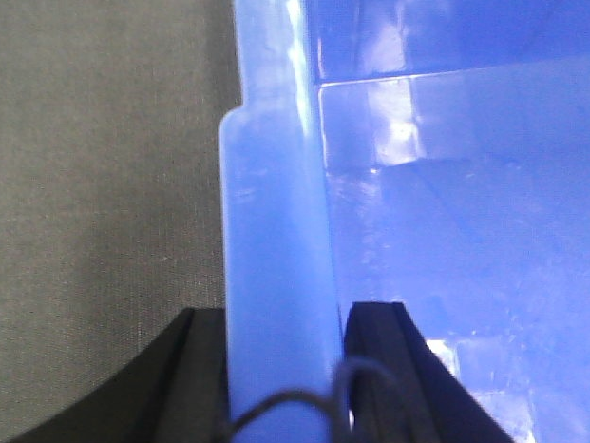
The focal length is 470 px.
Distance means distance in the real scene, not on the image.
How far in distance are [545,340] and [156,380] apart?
240 mm

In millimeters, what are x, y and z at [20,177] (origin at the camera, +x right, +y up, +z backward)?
(-196, 32, -331)

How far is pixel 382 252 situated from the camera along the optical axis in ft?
0.86

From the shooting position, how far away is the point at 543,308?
267 millimetres

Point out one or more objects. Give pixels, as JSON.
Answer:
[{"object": "thin dark cable", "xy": [293, 395]}]

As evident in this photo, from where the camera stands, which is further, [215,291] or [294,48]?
[215,291]

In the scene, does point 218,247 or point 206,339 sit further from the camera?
point 218,247

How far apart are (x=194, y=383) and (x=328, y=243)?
1.40 inches

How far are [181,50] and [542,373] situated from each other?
0.32 metres

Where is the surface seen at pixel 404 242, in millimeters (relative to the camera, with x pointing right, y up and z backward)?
(64, -12, -276)

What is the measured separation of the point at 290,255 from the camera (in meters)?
0.09

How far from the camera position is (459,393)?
78 millimetres

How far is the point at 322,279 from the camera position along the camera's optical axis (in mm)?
91

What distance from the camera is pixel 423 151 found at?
0.932 ft

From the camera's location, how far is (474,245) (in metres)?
0.28

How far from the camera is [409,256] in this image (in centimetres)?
27.6

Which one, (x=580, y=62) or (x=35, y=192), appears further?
(x=35, y=192)

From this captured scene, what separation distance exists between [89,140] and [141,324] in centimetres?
13.9
